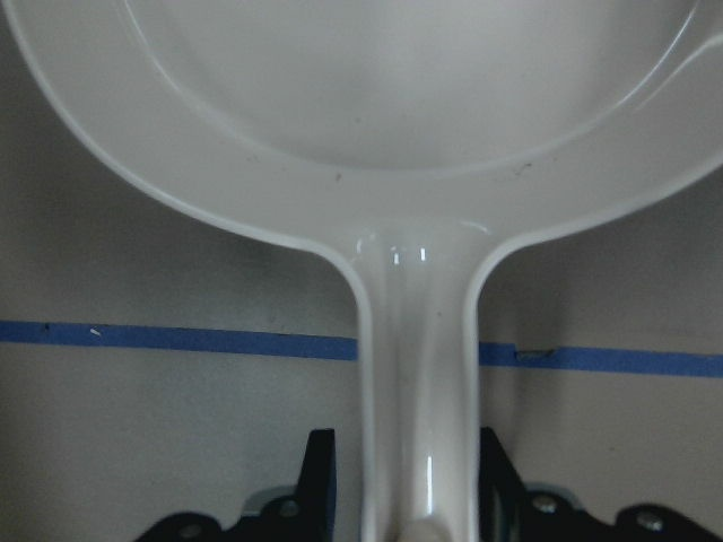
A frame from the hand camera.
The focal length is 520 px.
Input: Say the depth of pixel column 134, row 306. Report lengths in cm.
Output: roughly 21.3 centimeters
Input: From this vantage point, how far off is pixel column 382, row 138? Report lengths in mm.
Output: roughly 181 millimeters
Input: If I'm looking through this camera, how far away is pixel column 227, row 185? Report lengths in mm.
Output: roughly 149 millimeters
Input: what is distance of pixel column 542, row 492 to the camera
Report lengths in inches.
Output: roughly 4.5 inches
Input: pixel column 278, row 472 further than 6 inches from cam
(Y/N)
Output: Y
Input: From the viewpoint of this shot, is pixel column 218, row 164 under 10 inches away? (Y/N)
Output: Y
